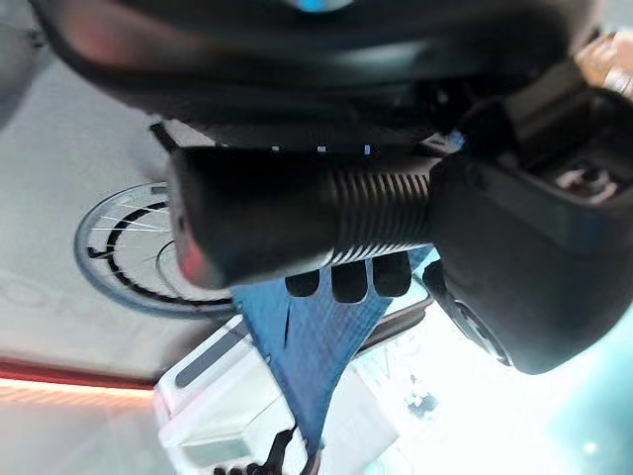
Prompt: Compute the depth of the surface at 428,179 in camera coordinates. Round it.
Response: It's 8 centimetres away.

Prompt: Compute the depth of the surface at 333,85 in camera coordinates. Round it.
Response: It's 5 centimetres away.

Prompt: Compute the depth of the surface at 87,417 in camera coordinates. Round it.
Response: It's 102 centimetres away.

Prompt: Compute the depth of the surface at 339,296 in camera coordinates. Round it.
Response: It's 14 centimetres away.

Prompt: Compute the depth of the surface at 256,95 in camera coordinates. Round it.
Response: It's 5 centimetres away.

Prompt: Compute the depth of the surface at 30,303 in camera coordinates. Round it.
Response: It's 82 centimetres away.

